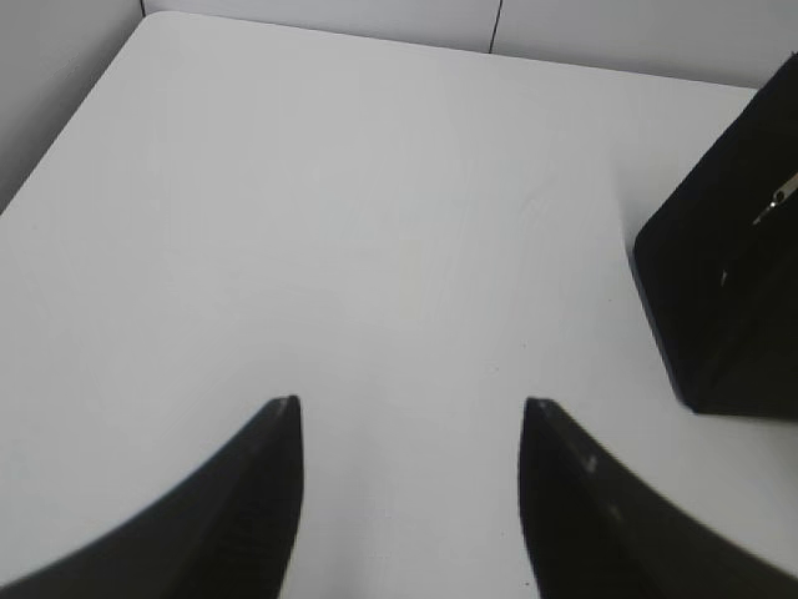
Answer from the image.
Is the black bag at (716, 252) less than 10 centimeters away from the gripper tips or not?
a: Yes
b: No
b
